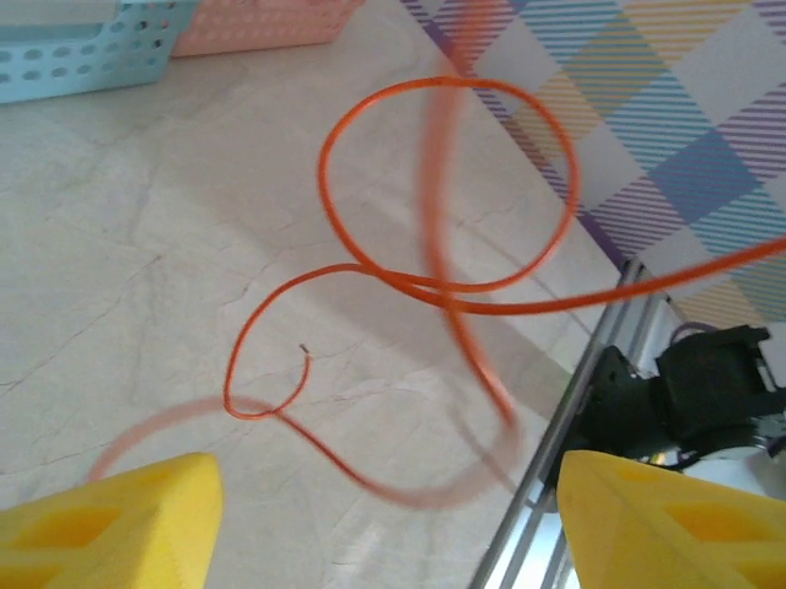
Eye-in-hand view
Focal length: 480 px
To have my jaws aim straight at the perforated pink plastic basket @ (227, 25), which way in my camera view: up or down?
up

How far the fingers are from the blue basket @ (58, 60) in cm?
29.8

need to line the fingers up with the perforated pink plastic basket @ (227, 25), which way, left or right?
left

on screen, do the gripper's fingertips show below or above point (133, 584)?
above

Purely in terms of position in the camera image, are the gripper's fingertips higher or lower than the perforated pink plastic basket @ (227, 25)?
lower

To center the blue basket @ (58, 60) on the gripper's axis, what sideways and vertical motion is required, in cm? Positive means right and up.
(-18.1, 7.4)

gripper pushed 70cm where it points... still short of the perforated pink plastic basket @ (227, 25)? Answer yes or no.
no

